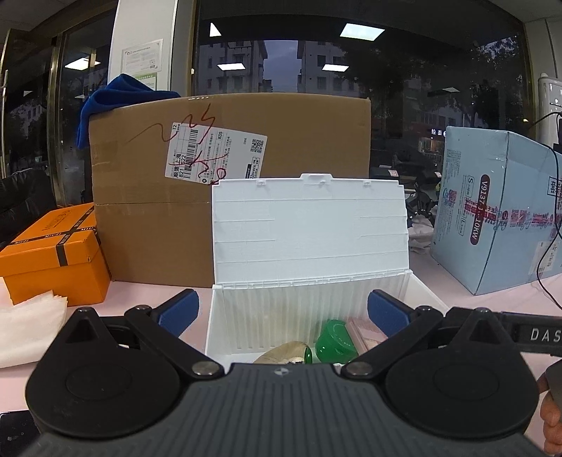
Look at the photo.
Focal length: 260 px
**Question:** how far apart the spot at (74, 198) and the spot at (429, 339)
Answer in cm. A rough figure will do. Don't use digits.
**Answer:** three hundred two centimetres

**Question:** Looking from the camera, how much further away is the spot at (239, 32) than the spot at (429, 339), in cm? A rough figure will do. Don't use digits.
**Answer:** two hundred seventy-four centimetres

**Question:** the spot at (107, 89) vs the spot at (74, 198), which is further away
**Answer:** the spot at (74, 198)

